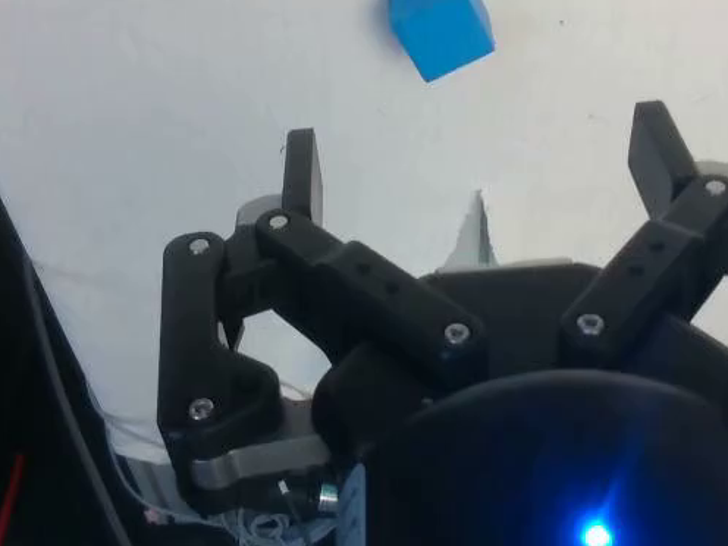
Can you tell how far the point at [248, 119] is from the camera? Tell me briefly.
The depth of the point at [248, 119] is 65 centimeters.
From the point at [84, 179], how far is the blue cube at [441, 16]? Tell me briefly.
As the crow flies, the point at [84, 179] to the blue cube at [441, 16] is 32 centimeters.
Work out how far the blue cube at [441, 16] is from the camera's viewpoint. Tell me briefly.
Measured from the camera, the blue cube at [441, 16] is 53 centimeters away.
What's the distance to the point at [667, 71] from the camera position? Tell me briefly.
The z-distance from the camera to the point at [667, 71] is 62 centimeters.
